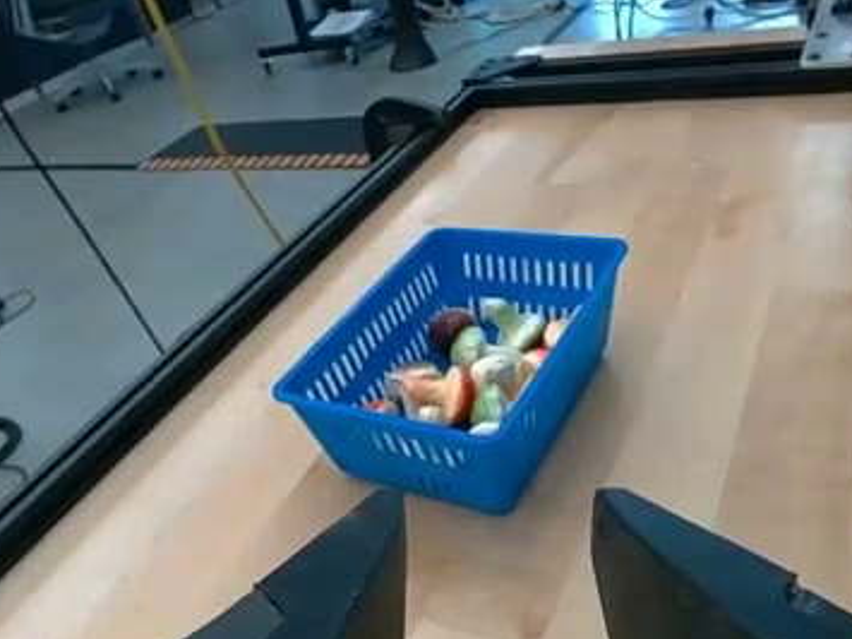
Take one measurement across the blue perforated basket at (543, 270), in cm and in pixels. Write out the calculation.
Physical size: about 11.7 cm
Edge pixels: (370, 290), (571, 407)
Apparent size = sqrt((571 - 370)^2 + (407 - 290)^2) = 233 px
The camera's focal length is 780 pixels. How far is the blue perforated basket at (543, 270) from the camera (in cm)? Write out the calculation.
Distance = focal length * physical size / apparent size = 780 * 11.7 / 233 = 39.2 cm
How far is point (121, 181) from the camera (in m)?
3.428
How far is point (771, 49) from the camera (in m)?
0.654
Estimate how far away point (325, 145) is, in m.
3.123
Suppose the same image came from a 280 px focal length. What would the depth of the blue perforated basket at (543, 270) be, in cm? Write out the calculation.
Distance = focal length * physical size / apparent size = 280 * 11.7 / 233 = 14.1 cm
